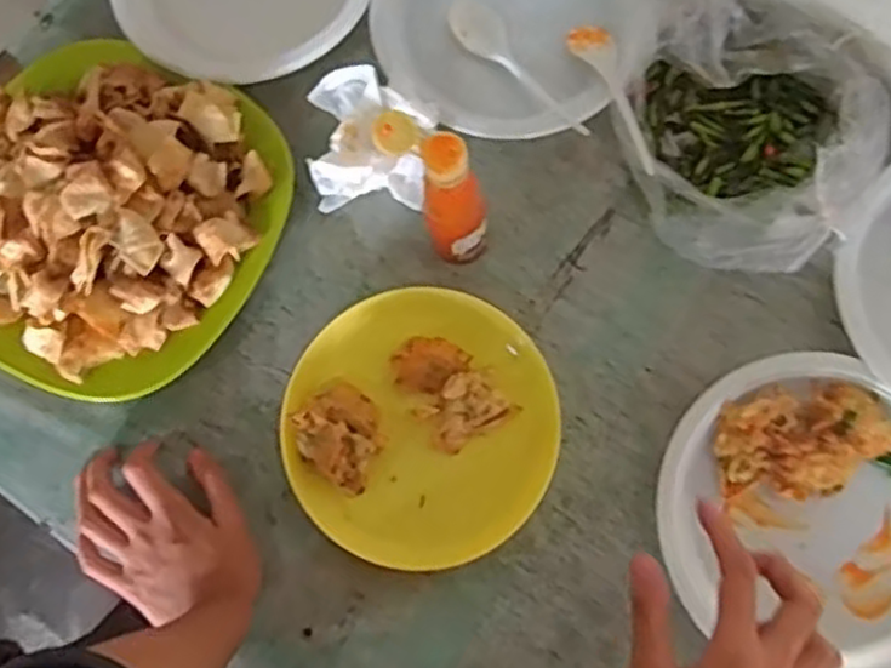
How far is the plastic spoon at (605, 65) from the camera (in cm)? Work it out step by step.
Edges: (567, 33), (654, 173)
Actual size across the view ≈ 11.8 cm
Apparent size = √((654 - 567)² + (173 - 33)²) = 165 px
Focal length ≈ 870 px
Depth = focal length × actual size / apparent size = 870 × 11.8 / 165 = 62.2 cm
